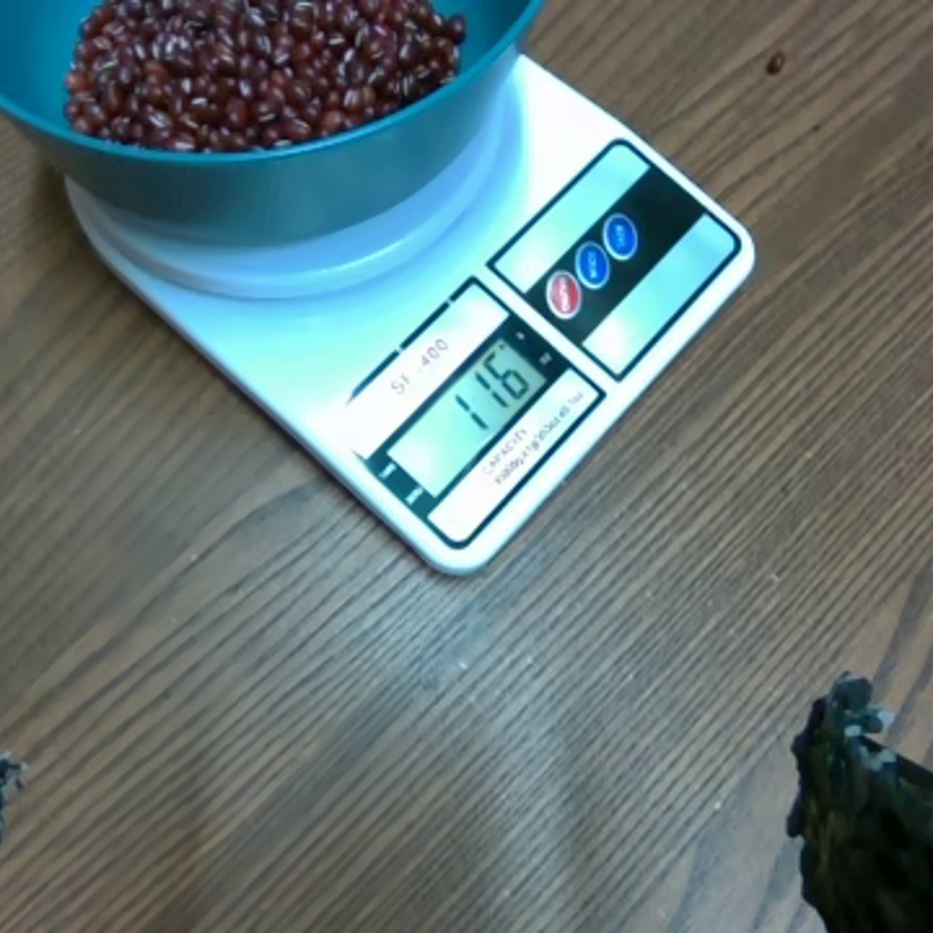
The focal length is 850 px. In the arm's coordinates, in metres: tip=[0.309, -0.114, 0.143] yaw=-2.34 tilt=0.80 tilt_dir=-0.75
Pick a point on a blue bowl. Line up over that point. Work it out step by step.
Blue bowl: pixel (276, 195)
Spot straight below the gripper: (416, 767)
Offset right in the picture ≈ -0.033 m
Offset up in the picture ≈ 0.129 m
Picture right, in the arm's axes = (cos(yaw), sin(yaw)) = (cos(-2.34), sin(-2.34)) = (-0.696, -0.718)
Picture up, in the arm's axes = (-sin(yaw), cos(yaw)) = (0.718, -0.696)
Move = offset right × picture right + offset up × picture up = -0.033 × (-0.696, -0.718) + 0.129 × (0.718, -0.696) = (0.116, -0.066) m
New position = tip + move = (0.309, -0.114) + (0.116, -0.066) = (0.425, -0.180) m
Length of the move = √(0.116² + (-0.066)²) = 0.133 m
Lined up before moving (within 0.02 m)? 0.133 ≥ 0.02, so no
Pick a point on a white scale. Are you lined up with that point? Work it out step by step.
White scale: pixel (447, 338)
Spot straight below the gripper: (416, 767)
Offset right in the picture ≈ 0.009 m
Offset up in the picture ≈ 0.124 m
Picture right, in the arm's axes = (cos(yaw), sin(yaw)) = (cos(-2.34), sin(-2.34)) = (-0.696, -0.718)
Picture up, in the arm's axes = (-sin(yaw), cos(yaw)) = (0.718, -0.696)
Move = offset right × picture right + offset up × picture up = 0.009 × (-0.696, -0.718) + 0.124 × (0.718, -0.696) = (0.083, -0.093) m
New position = tip + move = (0.309, -0.114) + (0.083, -0.093) = (0.392, -0.207) m
Length of the move = √(0.083² + (-0.093)²) = 0.125 m
Lined up (within 0.02 m)? 0.125 ≥ 0.02, so no
